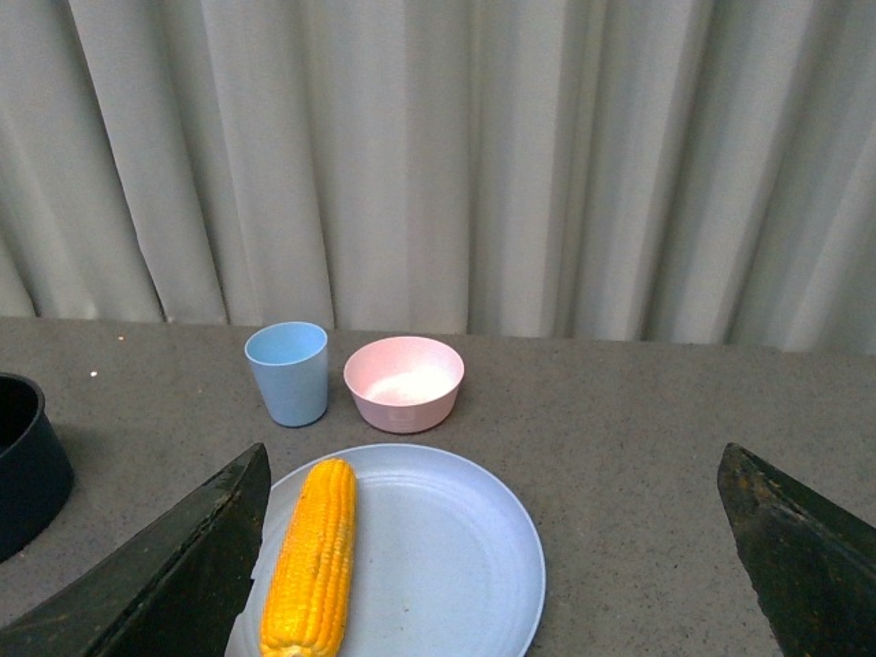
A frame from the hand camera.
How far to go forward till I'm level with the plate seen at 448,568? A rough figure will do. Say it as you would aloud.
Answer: eighteen centimetres
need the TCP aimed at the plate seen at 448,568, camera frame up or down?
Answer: down
